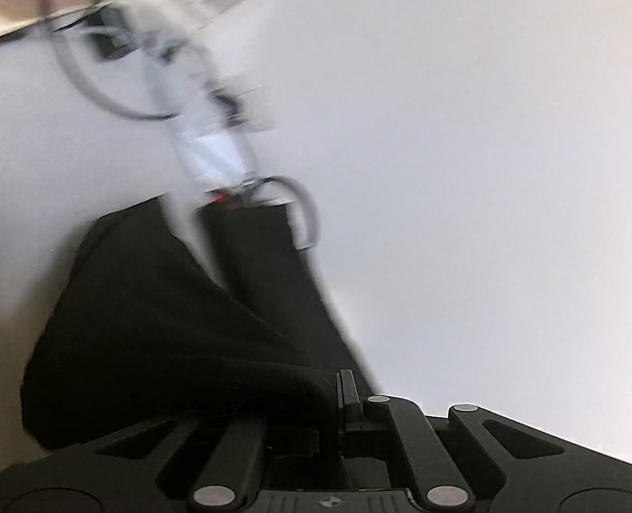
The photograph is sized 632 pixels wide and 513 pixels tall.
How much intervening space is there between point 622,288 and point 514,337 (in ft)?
0.754

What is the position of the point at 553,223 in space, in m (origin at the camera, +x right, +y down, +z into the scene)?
(0.374, -0.056, 0.553)

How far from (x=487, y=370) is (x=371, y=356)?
0.209 m

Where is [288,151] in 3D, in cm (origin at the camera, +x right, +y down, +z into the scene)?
(-4.2, -16.1, 59.4)

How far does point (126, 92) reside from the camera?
0.335 metres

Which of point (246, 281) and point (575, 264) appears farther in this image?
point (575, 264)

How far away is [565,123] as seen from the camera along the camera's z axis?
0.513 metres

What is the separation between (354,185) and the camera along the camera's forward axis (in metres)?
0.591

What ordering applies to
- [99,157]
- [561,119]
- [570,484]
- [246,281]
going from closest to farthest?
[570,484] < [99,157] < [246,281] < [561,119]

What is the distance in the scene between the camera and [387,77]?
1.792 ft

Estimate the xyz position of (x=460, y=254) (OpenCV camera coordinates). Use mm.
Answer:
(222, -4, 589)

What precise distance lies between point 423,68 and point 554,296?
16.57 inches

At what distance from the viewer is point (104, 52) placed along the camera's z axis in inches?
12.15

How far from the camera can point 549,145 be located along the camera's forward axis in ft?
1.727

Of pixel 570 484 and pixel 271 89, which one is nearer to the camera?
pixel 570 484

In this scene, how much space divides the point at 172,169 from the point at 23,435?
295mm

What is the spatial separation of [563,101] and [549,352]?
1.404 feet

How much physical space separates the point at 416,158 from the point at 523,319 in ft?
1.047

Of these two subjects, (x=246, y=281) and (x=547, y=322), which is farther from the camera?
(x=547, y=322)

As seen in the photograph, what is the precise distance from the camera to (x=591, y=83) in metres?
0.487

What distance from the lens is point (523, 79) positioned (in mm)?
511

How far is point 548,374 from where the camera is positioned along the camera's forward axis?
613 millimetres

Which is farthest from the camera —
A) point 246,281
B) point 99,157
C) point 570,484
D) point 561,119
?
point 561,119
